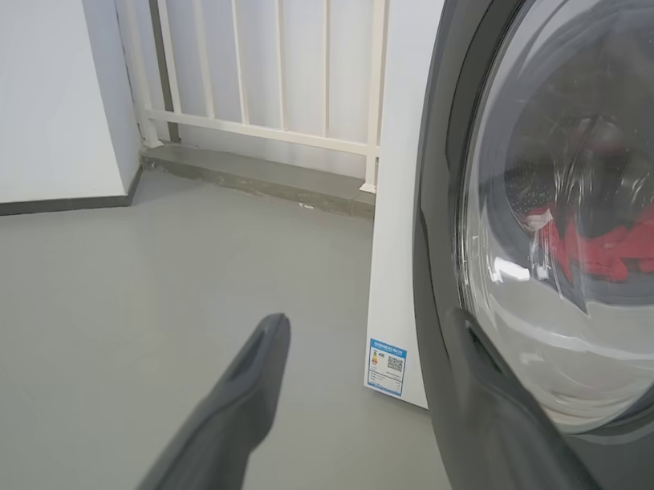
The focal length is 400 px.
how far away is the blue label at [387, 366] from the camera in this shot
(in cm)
62 cm

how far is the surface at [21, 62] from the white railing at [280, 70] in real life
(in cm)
74 cm

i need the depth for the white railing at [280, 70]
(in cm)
134 cm

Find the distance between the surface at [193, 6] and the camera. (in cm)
140 cm

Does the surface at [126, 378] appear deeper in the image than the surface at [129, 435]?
yes

